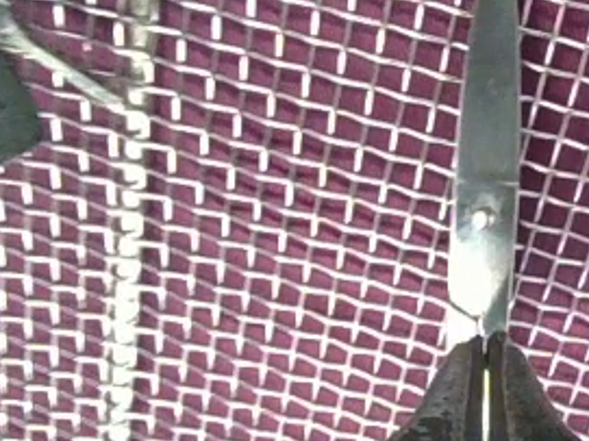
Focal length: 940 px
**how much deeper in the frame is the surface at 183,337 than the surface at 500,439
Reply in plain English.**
That's about 8.8 centimeters.

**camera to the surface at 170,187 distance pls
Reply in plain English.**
I'd estimate 17.1 centimeters.

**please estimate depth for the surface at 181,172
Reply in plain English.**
It's about 17.0 centimeters away.

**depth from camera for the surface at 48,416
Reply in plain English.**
The surface at 48,416 sits about 20.4 centimeters away.

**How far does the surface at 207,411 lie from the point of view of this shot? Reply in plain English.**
19.2 centimeters, roughly.

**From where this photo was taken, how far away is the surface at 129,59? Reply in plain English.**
It's about 16.2 centimeters away.

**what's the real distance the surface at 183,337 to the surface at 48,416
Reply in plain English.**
Straight line: 3.8 centimeters.

